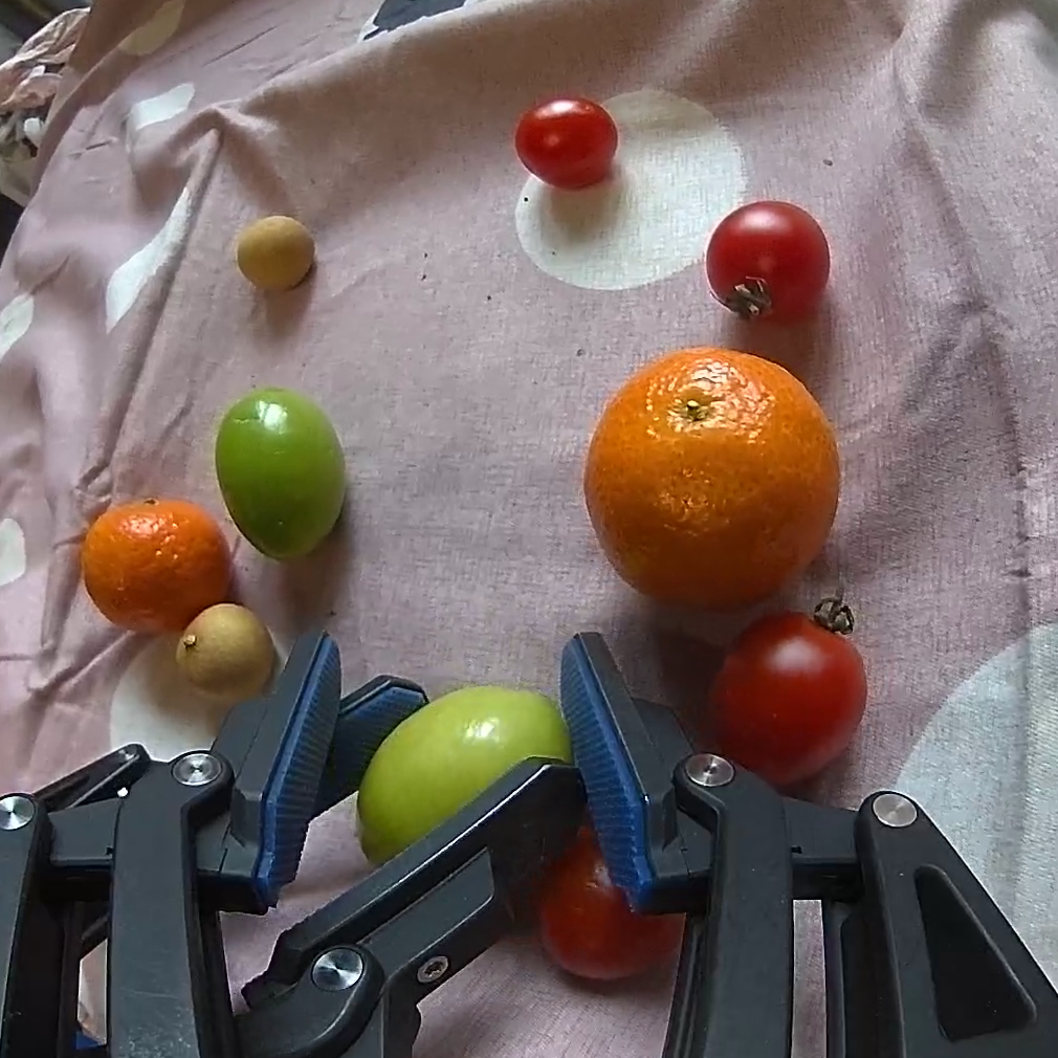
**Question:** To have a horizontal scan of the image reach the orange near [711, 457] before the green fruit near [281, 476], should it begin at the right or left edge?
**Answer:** right

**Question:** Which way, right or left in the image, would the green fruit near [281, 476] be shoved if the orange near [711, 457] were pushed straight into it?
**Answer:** left

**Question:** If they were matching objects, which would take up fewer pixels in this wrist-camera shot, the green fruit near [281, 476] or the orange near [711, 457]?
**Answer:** the green fruit

